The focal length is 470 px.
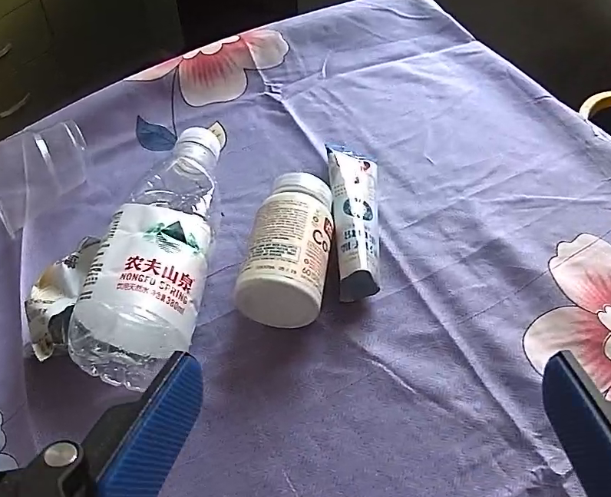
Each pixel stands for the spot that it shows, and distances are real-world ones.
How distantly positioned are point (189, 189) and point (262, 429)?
144 millimetres

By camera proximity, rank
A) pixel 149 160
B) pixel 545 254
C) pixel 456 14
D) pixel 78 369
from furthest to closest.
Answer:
pixel 456 14 → pixel 149 160 → pixel 545 254 → pixel 78 369

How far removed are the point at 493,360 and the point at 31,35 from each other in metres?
1.789

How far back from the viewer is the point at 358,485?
21.1 cm

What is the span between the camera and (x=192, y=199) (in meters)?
0.273

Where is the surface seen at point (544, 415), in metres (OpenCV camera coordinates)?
(0.125, 0.091, 0.217)

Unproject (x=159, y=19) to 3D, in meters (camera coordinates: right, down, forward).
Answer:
(-0.612, -0.898, 1.673)

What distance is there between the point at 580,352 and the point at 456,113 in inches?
9.08

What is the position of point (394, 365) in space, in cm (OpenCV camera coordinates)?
(4.8, 6.4, 24.8)

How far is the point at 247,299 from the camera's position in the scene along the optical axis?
24.9 cm

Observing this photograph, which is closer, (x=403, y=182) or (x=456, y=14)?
(x=403, y=182)

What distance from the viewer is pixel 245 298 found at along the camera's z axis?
9.77 inches

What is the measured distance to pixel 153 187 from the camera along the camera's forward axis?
275 millimetres

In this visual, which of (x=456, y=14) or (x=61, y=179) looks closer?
(x=61, y=179)

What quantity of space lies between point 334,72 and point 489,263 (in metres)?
0.243

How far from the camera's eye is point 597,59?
27.78 inches

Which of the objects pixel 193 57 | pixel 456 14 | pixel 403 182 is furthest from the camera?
pixel 456 14

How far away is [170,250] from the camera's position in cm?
24.4

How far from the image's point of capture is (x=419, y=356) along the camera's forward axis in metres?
0.250

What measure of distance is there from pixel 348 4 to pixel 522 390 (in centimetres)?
43.1

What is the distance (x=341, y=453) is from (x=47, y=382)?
0.182 meters

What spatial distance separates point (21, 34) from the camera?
1.342 m
